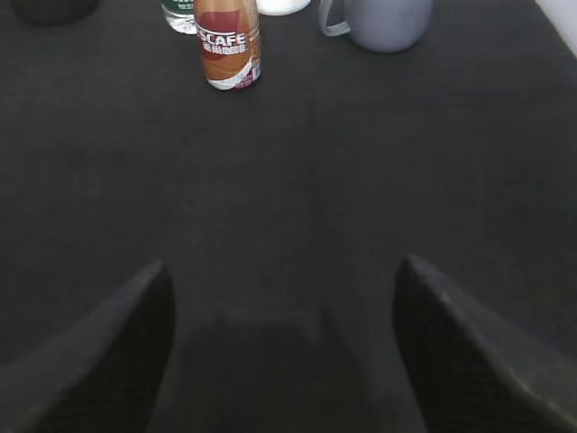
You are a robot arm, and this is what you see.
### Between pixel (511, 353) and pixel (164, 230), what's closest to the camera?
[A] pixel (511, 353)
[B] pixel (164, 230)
[A]

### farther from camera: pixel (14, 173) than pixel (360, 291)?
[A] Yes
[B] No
[A]

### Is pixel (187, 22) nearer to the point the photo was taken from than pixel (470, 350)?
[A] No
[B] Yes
[A]

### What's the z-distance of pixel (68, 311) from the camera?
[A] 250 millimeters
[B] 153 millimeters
[A]

